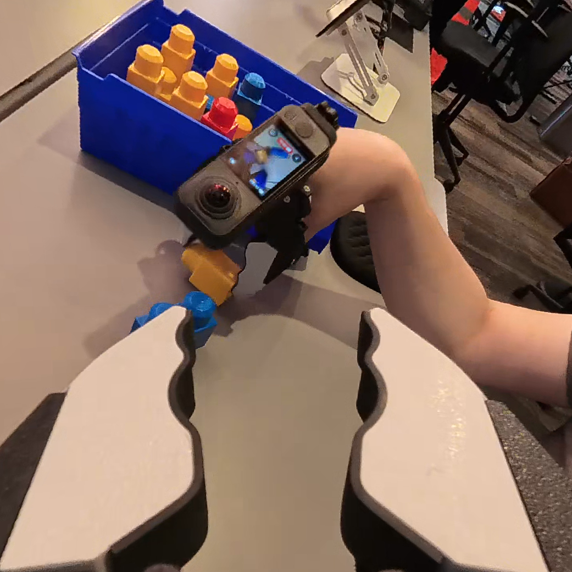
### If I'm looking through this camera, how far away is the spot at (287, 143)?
0.304 m

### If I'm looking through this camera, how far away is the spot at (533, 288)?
2.181 m

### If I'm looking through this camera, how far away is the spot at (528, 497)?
0.068 m

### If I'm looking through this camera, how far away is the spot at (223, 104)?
0.484 m

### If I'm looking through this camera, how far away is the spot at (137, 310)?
0.400 m

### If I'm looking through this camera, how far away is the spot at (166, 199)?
0.505 m

